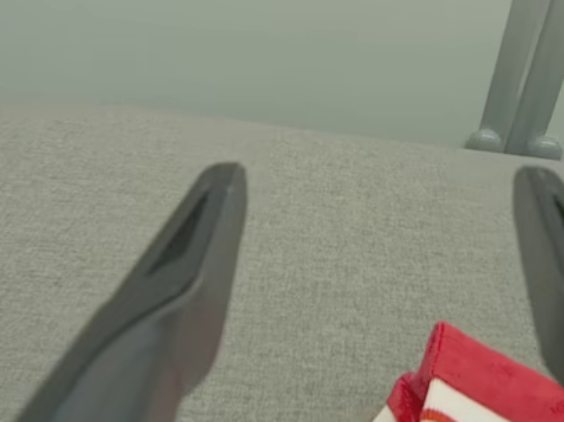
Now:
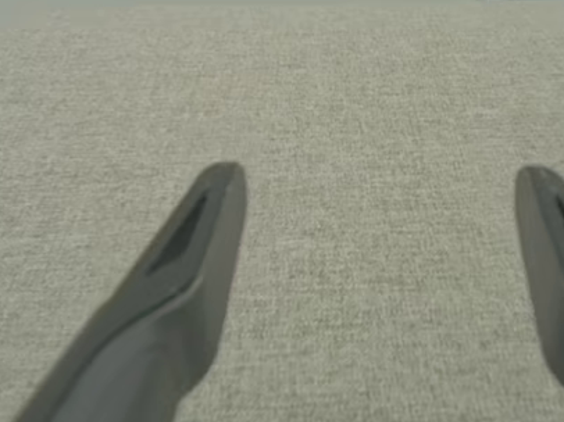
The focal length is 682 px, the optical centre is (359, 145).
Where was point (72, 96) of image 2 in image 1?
[157, 191]
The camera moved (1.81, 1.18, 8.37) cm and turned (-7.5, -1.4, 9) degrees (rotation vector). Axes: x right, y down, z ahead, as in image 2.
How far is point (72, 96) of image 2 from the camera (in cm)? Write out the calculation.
Match in image 1: (157, 191)
Lens distortion: small
Corrected for the turn = (157, 191) rotated by (7.5, 1.4, -9) degrees = (178, 131)
Disparity in x = 178 - 72 = 106 px
Pixels from centre = 178 - 359 = -181 px
Depth = (focal length × move right - pixels from centre × move ahead) / disparity = (682 × 1.81 - (-181) × 8.37) / 106 = (1234.42 - (-1514.97)) / 106 = 2749.39 / 106 = 25.9 cm
